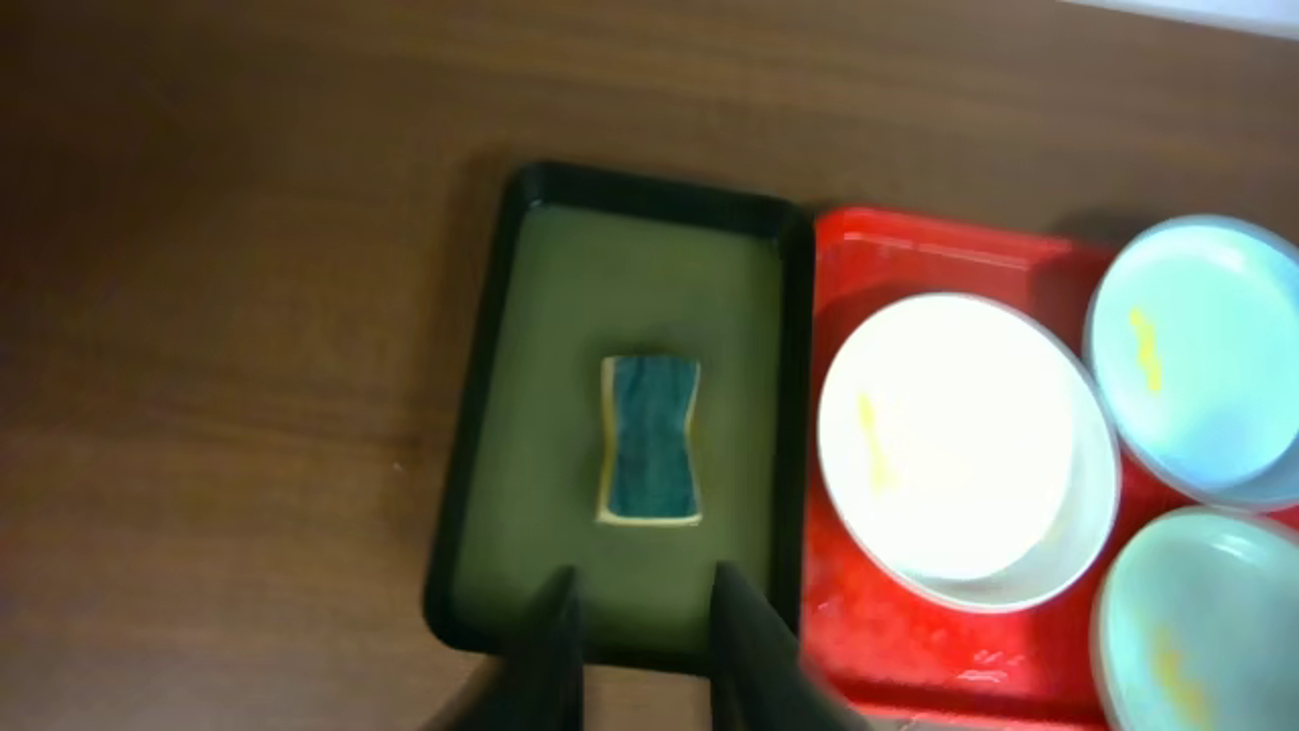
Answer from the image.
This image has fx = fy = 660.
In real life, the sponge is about 92 mm long.
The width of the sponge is 46 mm.
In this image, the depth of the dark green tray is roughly 410 mm.
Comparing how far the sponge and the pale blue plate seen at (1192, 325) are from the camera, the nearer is the sponge.
